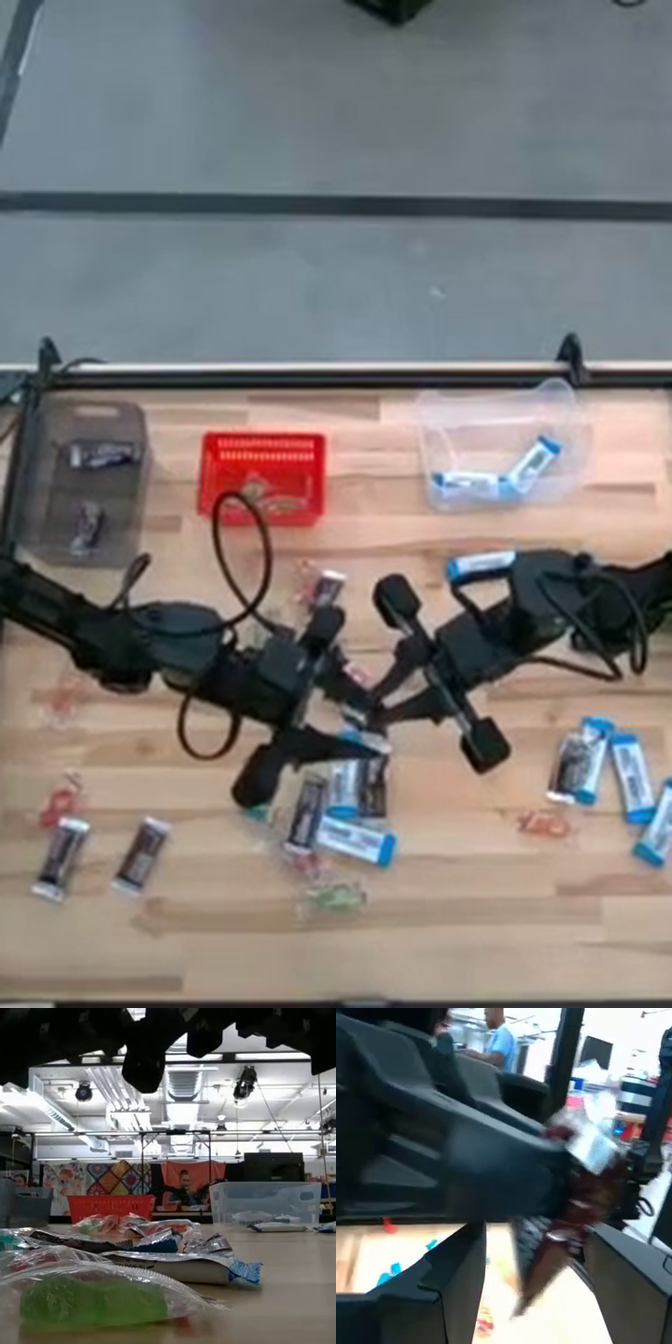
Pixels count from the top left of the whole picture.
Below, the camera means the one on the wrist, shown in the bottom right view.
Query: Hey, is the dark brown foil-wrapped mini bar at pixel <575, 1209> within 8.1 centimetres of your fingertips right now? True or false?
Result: True.
